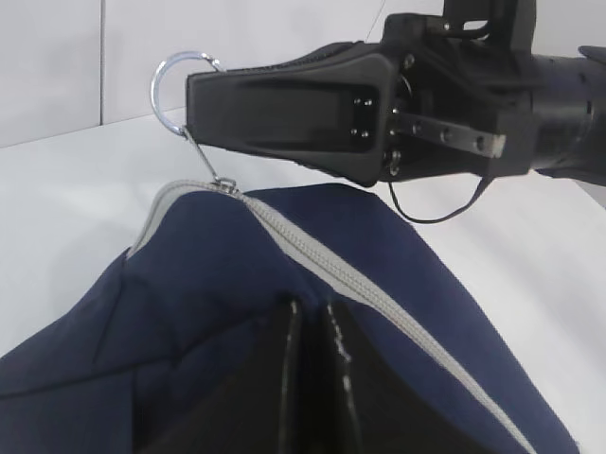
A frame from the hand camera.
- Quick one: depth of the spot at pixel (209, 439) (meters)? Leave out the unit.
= 0.063
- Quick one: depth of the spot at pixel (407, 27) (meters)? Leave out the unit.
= 0.204
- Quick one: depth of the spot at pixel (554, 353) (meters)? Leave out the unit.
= 0.520
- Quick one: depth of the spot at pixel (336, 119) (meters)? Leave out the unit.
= 0.206
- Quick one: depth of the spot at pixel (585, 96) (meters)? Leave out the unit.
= 0.210
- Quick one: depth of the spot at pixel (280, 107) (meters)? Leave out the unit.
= 0.198
